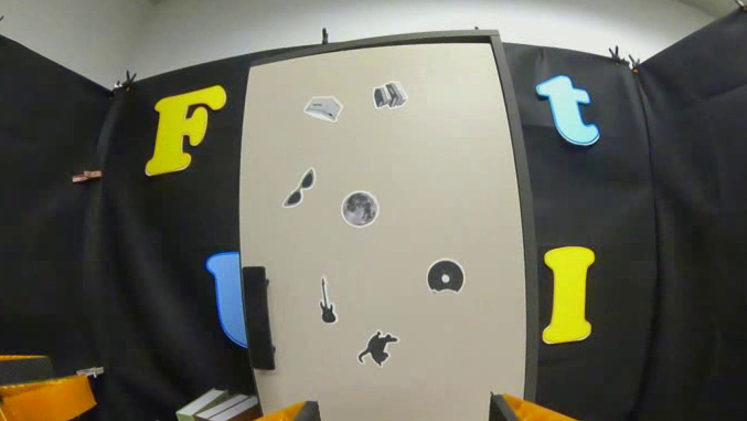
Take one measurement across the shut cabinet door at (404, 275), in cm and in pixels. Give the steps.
Physical size ≈ 32.7 cm
Edge pixels: (267, 285), (526, 267)
Apparent size = sqrt((526 - 267)^2 + (285 - 267)^2) = 260 px
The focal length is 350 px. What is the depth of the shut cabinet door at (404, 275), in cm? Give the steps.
Depth = focal length * physical size / apparent size = 350 * 32.7 / 260 = 44.0 cm
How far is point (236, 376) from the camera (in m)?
0.888
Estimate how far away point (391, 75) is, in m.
0.442
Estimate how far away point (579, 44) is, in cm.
116.1
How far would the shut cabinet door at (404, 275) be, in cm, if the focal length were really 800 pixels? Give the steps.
Depth = focal length * physical size / apparent size = 800 * 32.7 / 260 = 100.6 cm
